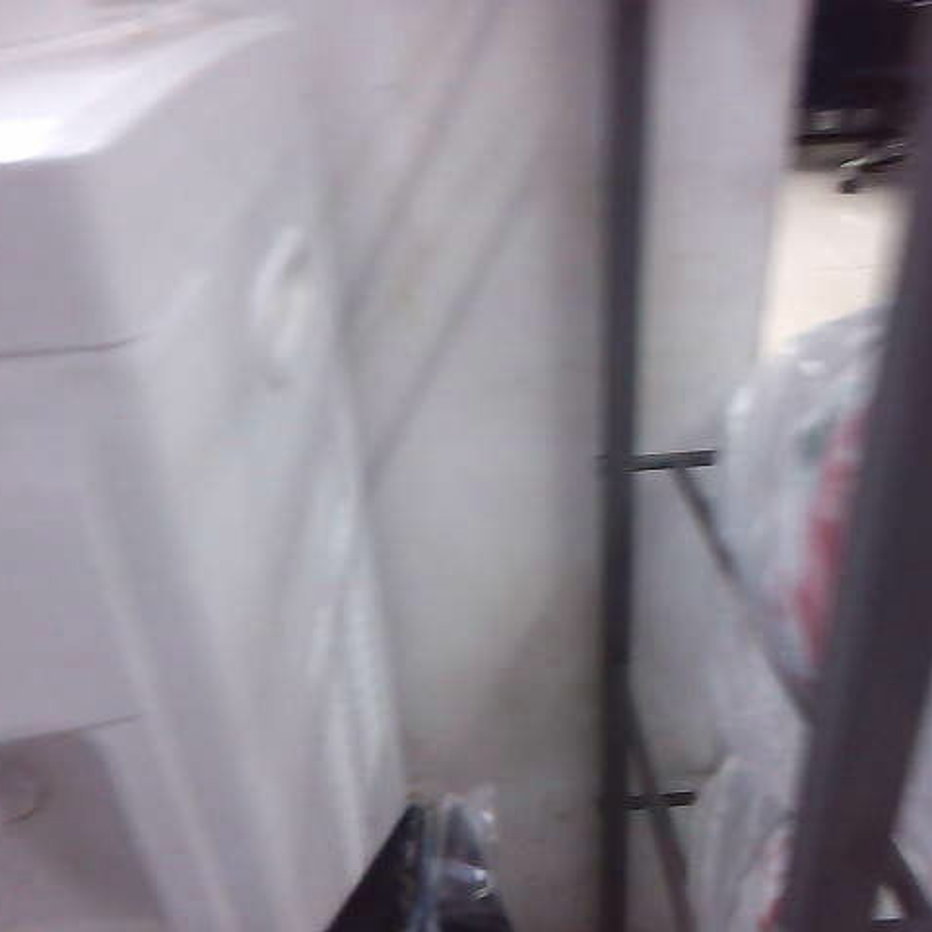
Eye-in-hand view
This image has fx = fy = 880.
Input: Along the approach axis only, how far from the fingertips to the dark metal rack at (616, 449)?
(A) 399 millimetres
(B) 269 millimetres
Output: (A)
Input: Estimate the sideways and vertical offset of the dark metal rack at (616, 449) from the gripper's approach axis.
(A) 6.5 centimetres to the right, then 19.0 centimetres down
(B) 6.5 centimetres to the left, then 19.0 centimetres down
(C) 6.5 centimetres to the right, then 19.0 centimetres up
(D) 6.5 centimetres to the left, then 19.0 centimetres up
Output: (A)
